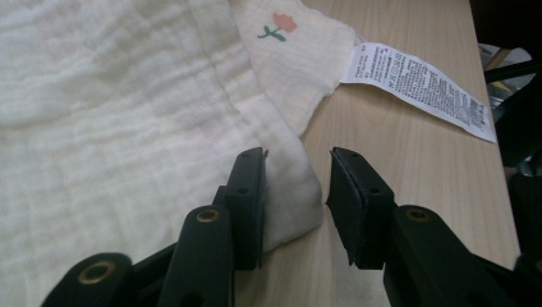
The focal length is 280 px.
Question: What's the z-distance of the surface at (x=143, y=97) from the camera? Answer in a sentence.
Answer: Looking through the camera, the surface at (x=143, y=97) is about 12.3 cm away.

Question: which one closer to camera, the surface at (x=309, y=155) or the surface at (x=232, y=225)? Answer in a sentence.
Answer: Of the surface at (x=309, y=155) and the surface at (x=232, y=225), the lower depth value goes to the surface at (x=232, y=225).

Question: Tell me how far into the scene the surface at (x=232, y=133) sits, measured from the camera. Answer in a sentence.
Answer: The range from the camera to the surface at (x=232, y=133) is 10.7 cm.

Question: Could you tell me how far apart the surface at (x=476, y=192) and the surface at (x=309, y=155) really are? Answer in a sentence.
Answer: The Euclidean distance from the surface at (x=476, y=192) to the surface at (x=309, y=155) measures 8.6 cm.

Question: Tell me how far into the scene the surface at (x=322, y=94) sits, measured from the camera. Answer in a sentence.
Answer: The surface at (x=322, y=94) appears at a camera distance of 14.7 cm.

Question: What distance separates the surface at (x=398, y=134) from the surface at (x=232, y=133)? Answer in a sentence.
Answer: The Euclidean distance from the surface at (x=398, y=134) to the surface at (x=232, y=133) measures 8.8 cm.

